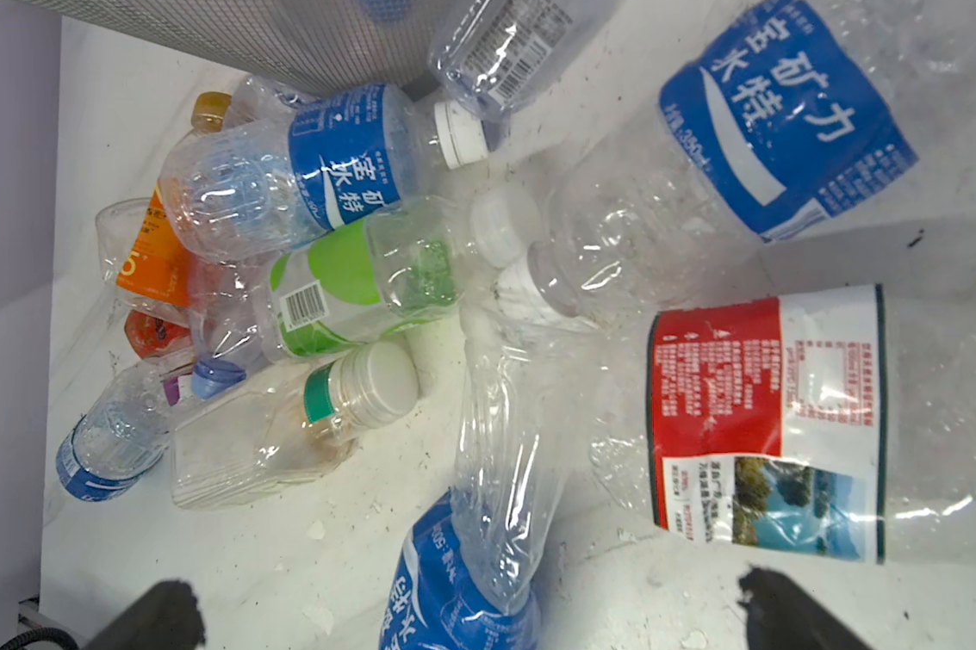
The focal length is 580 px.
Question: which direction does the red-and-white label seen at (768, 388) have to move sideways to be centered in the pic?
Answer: Left

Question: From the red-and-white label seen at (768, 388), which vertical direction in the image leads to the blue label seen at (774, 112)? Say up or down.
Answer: Up

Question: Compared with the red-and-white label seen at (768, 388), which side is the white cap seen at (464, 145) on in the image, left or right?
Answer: Left

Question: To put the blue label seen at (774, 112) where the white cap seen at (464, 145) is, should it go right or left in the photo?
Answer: Left

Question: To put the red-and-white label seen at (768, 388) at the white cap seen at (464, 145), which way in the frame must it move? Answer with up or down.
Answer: Up

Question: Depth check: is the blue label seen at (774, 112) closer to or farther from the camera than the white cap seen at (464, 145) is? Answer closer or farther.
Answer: Closer

